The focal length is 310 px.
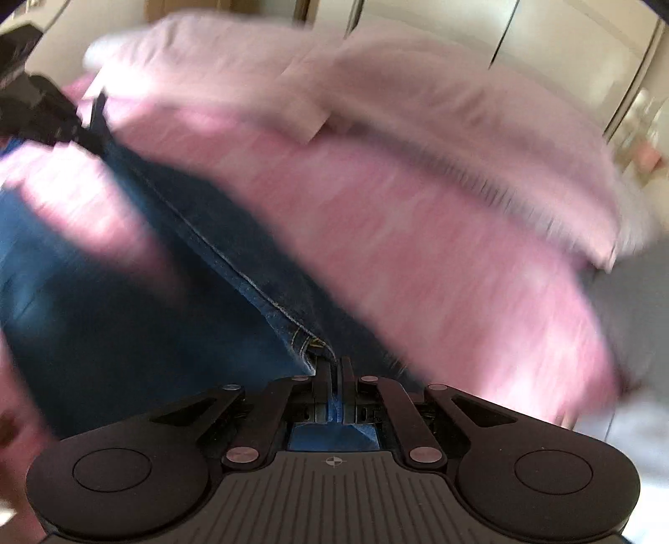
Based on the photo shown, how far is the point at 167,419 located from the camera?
0.069 metres

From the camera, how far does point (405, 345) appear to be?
0.357 meters

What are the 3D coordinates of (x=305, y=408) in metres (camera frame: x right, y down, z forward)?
(-0.010, 0.037, 0.093)

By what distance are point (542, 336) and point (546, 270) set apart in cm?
14.9

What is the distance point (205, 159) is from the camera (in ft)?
1.526

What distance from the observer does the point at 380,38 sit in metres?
0.501

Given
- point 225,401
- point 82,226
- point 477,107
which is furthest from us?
point 477,107

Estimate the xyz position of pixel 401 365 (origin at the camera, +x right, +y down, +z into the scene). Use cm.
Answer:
(7.3, 8.5, 33.9)

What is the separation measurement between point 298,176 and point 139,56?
65.0cm

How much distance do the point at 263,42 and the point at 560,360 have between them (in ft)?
2.691

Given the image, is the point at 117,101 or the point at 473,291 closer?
the point at 473,291

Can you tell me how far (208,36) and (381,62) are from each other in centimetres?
44.9

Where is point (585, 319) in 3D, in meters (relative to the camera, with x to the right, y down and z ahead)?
(0.425, 0.050, 0.407)

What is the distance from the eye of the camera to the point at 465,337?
1.208 ft

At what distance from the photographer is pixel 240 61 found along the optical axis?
0.505 metres

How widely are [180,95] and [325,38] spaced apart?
358 mm

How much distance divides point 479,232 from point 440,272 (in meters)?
0.135

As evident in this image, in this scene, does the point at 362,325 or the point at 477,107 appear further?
the point at 477,107

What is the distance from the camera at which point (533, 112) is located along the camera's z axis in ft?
1.399

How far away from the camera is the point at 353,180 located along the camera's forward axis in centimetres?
51.6

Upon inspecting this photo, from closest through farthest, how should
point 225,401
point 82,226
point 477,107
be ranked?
point 225,401
point 82,226
point 477,107

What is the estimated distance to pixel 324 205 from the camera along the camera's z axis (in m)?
0.463

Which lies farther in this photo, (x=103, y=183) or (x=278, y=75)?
(x=278, y=75)
